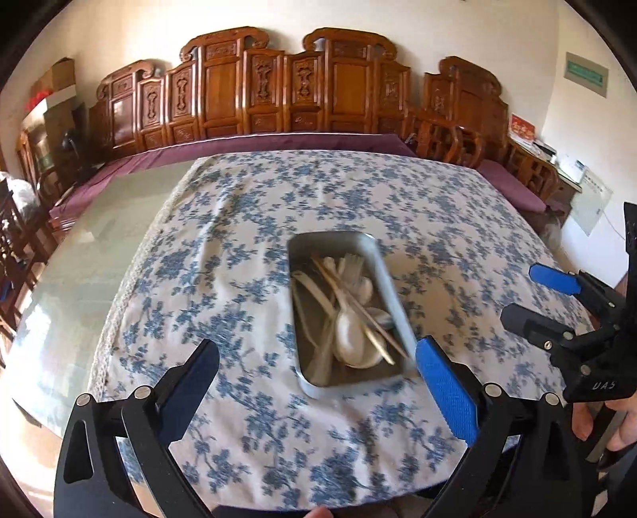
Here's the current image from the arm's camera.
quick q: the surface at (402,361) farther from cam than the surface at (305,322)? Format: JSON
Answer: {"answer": false}
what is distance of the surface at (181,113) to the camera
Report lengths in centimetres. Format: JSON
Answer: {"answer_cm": 103.6}
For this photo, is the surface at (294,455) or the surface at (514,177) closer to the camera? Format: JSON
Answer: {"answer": "surface at (294,455)"}
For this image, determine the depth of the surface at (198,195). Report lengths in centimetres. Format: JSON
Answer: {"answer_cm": 50.1}
